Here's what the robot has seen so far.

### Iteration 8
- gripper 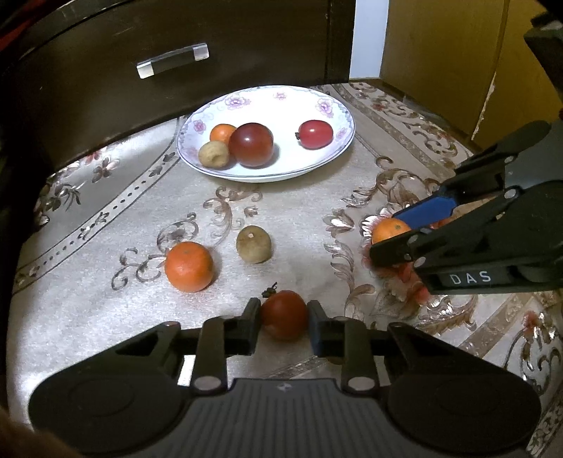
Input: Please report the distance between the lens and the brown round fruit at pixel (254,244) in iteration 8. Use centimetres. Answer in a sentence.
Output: The depth of the brown round fruit at pixel (254,244) in iteration 8 is 17.4 cm.

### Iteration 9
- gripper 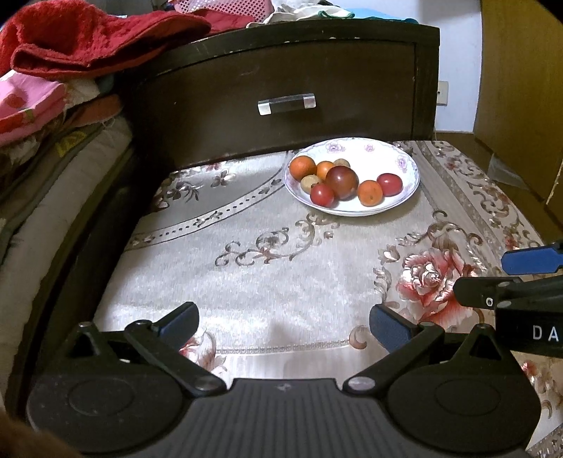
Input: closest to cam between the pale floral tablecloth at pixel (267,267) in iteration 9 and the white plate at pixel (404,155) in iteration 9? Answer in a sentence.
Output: Of the pale floral tablecloth at pixel (267,267) in iteration 9 and the white plate at pixel (404,155) in iteration 9, nearest the camera position is the pale floral tablecloth.
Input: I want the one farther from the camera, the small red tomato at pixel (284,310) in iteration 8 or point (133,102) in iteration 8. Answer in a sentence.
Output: In terms of distance to the camera, between the small red tomato at pixel (284,310) in iteration 8 and point (133,102) in iteration 8 the larger belongs to point (133,102) in iteration 8.
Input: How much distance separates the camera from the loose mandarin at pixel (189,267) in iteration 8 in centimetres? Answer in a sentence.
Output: The loose mandarin at pixel (189,267) in iteration 8 lies at roughly 15.9 cm from the camera.
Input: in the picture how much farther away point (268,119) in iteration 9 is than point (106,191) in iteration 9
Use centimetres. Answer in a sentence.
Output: Seen from the camera, point (268,119) in iteration 9 lies further off than point (106,191) in iteration 9 by about 6.8 cm.
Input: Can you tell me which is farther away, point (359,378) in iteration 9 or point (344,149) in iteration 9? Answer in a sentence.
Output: Comparing point (344,149) in iteration 9 and point (359,378) in iteration 9, the more distant object is point (344,149) in iteration 9.
